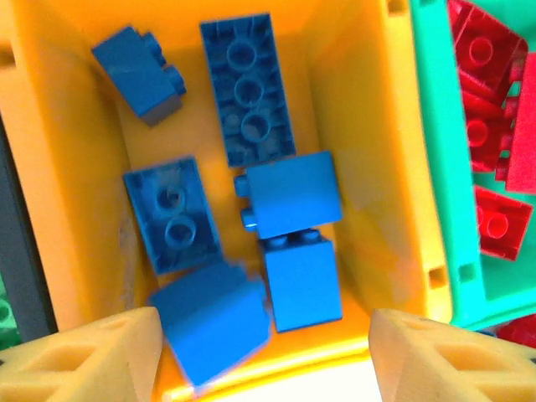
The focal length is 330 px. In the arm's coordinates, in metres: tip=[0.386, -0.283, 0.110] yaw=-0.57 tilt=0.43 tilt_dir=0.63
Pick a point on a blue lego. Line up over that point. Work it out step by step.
Blue lego: at (131, 58)
Where the gripper would land: (250, 287)
Offset right in the picture ~ -0.045 m
Offset up in the picture ~ 0.091 m
Picture right, in the arm's axes = (cos(yaw), sin(yaw)) = (cos(-0.57), sin(-0.57)) = (0.842, -0.540)
Picture up, in the arm's axes = (-sin(yaw), cos(yaw)) = (0.540, 0.842)
Move = offset right * picture right + offset up * picture up = -0.045 * (0.842, -0.540) + 0.091 * (0.540, 0.842) = (0.011, 0.101) m
New position = tip + move = (0.386, -0.283) + (0.011, 0.101) = (0.397, -0.182) m
Length of the move = sqrt(0.011**2 + 0.101**2) = 0.102 m
Lined up before the move (within 0.02 m)? 0.102 >= 0.02, so no
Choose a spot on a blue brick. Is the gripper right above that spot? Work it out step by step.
Blue brick: at (240, 50)
Where the gripper would land: (250, 287)
Offset right in the picture ~ 0.000 m
Offset up in the picture ~ 0.100 m
Picture right, in the arm's axes = (cos(yaw), sin(yaw)) = (cos(-0.57), sin(-0.57)) = (0.842, -0.540)
Picture up, in the arm's axes = (-sin(yaw), cos(yaw)) = (0.540, 0.842)
Move = offset right * picture right + offset up * picture up = 0.000 * (0.842, -0.540) + 0.100 * (0.540, 0.842) = (0.054, 0.084) m
New position = tip + move = (0.386, -0.283) + (0.054, 0.084) = (0.440, -0.199) m
Length of the move = sqrt(0.054**2 + 0.084**2) = 0.100 m
Lined up (within 0.02 m)? 0.100 >= 0.02, so no
